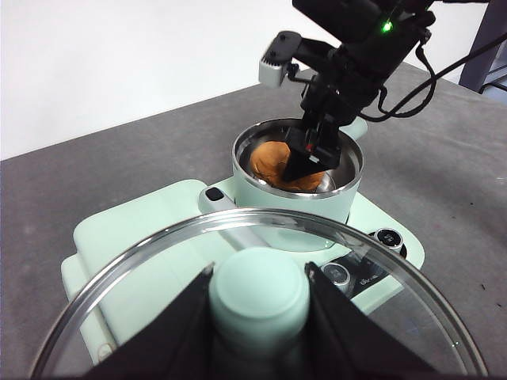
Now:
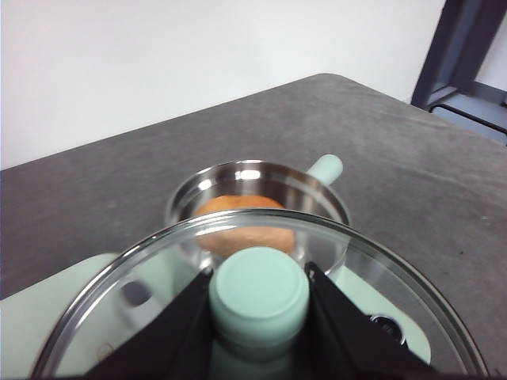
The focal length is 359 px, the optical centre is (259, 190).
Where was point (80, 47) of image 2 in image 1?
[164, 32]
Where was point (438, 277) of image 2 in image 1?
[446, 220]
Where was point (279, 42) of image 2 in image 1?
hidden
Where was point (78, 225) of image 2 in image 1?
[163, 169]
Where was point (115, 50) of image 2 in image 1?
[189, 34]
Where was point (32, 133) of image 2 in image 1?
[126, 101]
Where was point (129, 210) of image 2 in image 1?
[199, 161]
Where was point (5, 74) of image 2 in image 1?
[110, 54]
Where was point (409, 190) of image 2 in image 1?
[433, 153]
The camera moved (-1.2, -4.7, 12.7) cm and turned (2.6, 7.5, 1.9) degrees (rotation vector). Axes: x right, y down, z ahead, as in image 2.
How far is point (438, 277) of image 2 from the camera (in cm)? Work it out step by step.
In image 1: (446, 220)
Lens distortion: small
With the camera's turn undone = (446, 220) rotated by (-2.6, -7.5, -1.9) degrees = (392, 229)
Disparity in y = 229 − 277 = -48 px
Pixels from centre = 229 − 190 = 39 px
Depth = (focal length × move down − pixels from centre × move ahead) ÷ disparity = (359 × (-4.7) − 39 × 12.7) ÷ (-48) = (-1687.3 − 495.3) ÷ (-48) = -2182.6 ÷ (-48) = 45.5 cm
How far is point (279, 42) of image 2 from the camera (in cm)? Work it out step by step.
In image 1: hidden, so can't triangulate
Depth ≈ 80.2 cm
